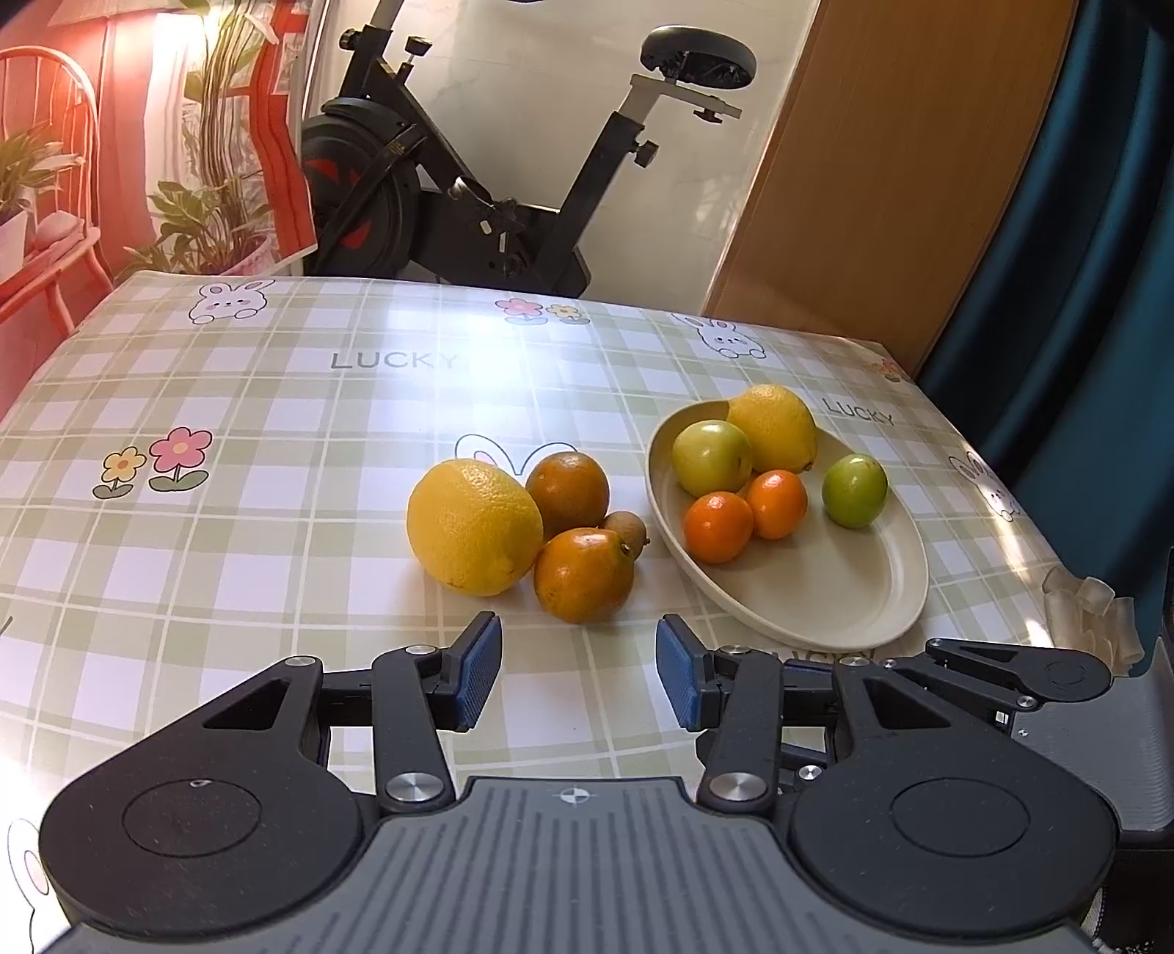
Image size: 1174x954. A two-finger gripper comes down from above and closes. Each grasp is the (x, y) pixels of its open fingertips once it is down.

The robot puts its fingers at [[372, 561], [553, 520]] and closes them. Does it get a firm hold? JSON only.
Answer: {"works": true}

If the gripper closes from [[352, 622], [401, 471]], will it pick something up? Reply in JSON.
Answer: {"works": false, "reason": "slips"}

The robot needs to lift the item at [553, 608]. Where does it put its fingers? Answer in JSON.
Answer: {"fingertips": [[484, 647], [587, 522]]}

